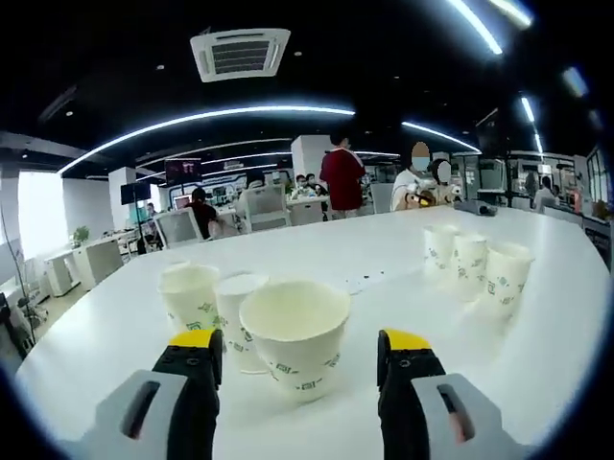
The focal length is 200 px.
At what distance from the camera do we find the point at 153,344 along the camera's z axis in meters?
0.175

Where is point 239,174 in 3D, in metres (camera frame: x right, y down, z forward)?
(-2.050, -1.982, 5.741)

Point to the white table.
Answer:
(116, 315)

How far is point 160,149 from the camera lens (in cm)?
412.0

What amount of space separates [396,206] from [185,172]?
8.937ft

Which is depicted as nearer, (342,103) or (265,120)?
(342,103)

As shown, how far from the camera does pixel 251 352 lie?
0.500 ft

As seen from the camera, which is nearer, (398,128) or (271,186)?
(271,186)

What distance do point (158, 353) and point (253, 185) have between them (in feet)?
7.356

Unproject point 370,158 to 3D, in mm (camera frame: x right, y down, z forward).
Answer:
(1929, -2432, 5517)

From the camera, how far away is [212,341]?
0.290 ft

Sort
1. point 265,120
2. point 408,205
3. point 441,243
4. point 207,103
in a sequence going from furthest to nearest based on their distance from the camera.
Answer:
point 265,120 > point 207,103 > point 408,205 > point 441,243

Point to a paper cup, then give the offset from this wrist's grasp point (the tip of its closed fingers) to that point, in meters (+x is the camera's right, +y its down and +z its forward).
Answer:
(294,338), offset (-0.004, 0.000, -0.030)

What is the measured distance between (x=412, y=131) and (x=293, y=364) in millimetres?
5932

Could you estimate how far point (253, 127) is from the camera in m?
4.365

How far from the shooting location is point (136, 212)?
2.689 meters

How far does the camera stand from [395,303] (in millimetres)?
241

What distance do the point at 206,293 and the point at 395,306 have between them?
221mm

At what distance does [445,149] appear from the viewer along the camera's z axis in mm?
4362
